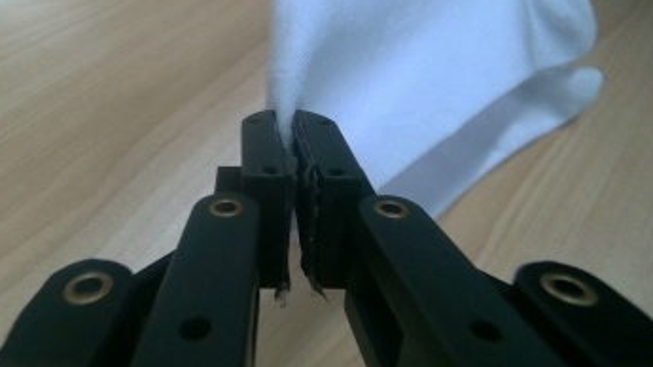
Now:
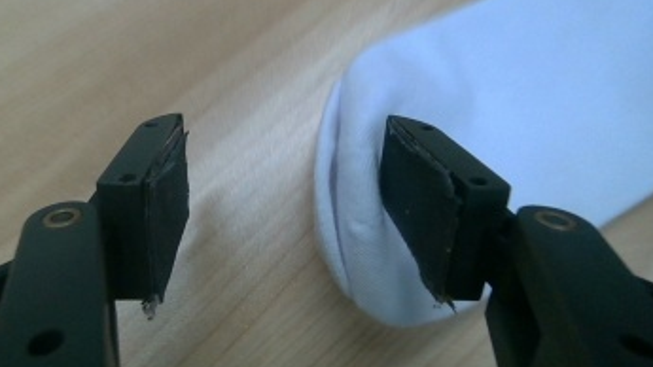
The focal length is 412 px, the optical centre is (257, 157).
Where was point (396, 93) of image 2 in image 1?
hidden
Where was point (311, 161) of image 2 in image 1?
hidden
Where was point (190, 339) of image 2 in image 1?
hidden
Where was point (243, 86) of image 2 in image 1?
[198, 121]
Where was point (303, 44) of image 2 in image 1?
[243, 88]
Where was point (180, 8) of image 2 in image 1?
[146, 65]
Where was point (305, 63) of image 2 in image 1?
[245, 102]
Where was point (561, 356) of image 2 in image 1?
on the gripper
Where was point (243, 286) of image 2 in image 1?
hidden
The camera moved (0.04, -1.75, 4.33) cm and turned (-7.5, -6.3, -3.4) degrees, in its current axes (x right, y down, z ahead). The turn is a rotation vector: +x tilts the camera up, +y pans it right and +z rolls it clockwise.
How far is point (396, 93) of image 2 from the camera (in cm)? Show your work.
Same point in image 1: hidden, so can't triangulate
Depth ≈ 13.4 cm
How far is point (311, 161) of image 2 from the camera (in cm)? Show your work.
Same point in image 1: hidden, so can't triangulate
Depth ≈ 13.9 cm
